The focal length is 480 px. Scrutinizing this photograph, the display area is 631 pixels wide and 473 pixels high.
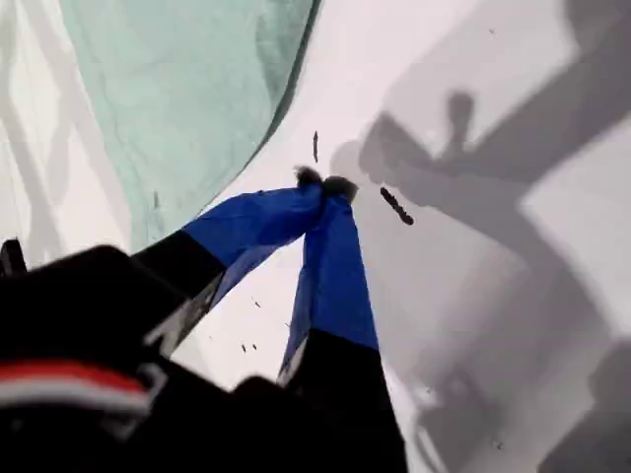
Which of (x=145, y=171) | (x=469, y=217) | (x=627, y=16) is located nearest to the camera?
(x=627, y=16)

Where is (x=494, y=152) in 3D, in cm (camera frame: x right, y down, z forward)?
(5.7, -2.6, 15.2)

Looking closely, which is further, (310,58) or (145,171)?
(145,171)

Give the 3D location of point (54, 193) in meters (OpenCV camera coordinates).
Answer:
(-0.220, -0.037, 0.416)

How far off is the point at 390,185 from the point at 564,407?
92 millimetres

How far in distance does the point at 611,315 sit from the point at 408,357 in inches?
2.94

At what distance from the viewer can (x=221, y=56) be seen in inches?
8.89

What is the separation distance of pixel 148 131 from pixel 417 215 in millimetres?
182

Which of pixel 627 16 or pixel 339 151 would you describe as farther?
pixel 339 151

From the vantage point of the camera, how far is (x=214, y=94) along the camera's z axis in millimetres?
237

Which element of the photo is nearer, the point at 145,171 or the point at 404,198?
the point at 404,198

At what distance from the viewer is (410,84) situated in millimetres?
167

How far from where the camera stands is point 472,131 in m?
0.155

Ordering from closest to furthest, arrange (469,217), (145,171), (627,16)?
1. (627,16)
2. (469,217)
3. (145,171)

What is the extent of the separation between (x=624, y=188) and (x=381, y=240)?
82 mm

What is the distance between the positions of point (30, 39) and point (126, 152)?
0.163 m

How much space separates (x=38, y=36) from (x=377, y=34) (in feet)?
1.040

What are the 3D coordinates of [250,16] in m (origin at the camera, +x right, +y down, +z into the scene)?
(-0.026, -0.093, 0.205)

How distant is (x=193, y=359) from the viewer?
309 mm

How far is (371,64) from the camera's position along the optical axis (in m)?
0.176

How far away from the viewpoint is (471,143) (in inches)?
6.16

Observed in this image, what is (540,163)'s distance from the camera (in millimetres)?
143

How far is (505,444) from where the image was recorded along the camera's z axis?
6.68 inches
